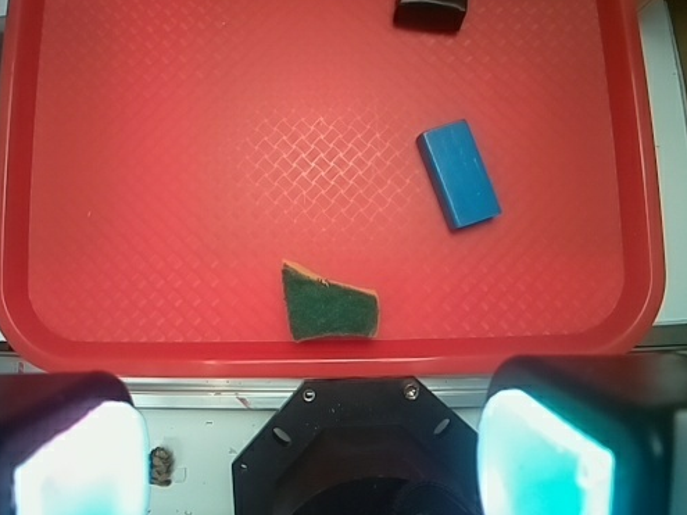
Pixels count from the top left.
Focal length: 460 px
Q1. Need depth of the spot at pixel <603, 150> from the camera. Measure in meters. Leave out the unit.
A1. 0.308

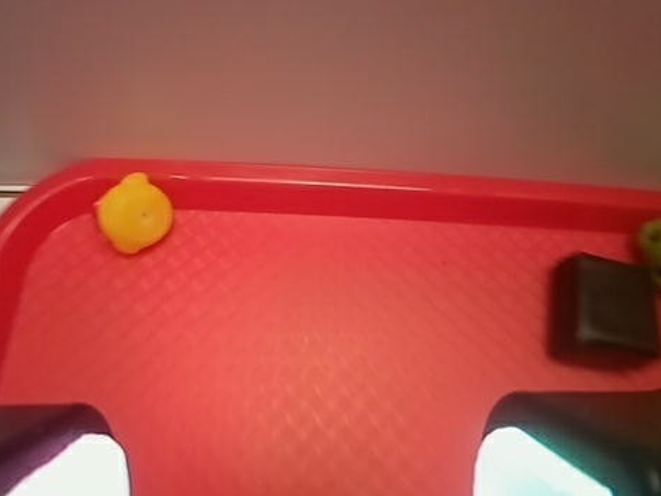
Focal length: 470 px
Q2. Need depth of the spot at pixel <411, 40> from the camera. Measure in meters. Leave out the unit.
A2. 0.184

